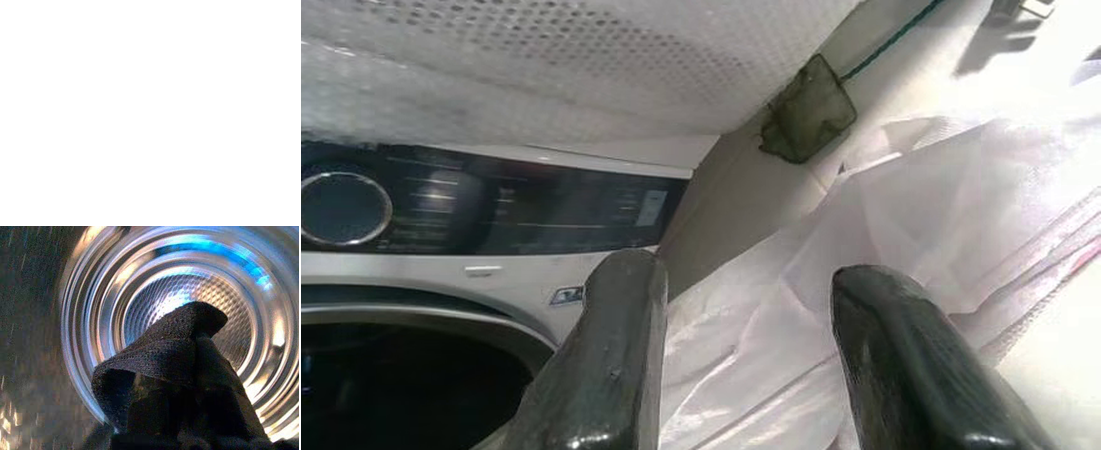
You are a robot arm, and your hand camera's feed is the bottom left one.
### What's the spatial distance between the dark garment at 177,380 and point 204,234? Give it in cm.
40.4 cm.

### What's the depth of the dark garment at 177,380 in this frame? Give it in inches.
2.3 in.

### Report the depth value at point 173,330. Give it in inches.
2.8 in.

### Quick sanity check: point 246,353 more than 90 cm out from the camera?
No.

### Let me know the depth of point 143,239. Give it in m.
0.418 m.

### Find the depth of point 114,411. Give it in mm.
80 mm.

